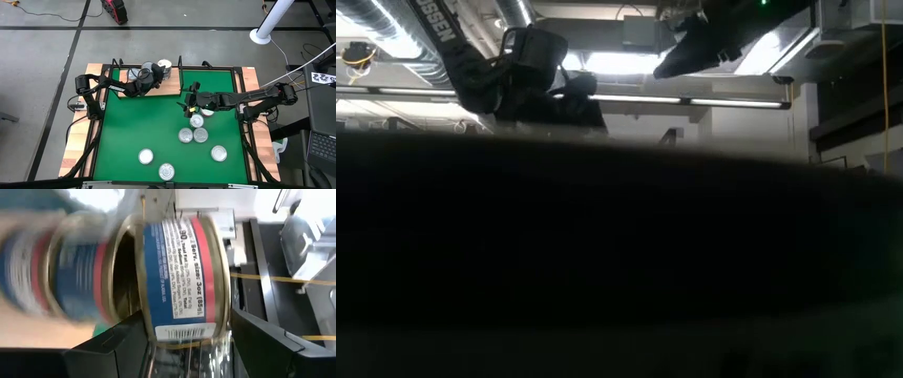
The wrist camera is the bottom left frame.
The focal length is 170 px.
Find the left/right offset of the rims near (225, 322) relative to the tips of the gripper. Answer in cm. right: 2.1 cm
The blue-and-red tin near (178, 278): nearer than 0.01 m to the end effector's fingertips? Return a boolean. false
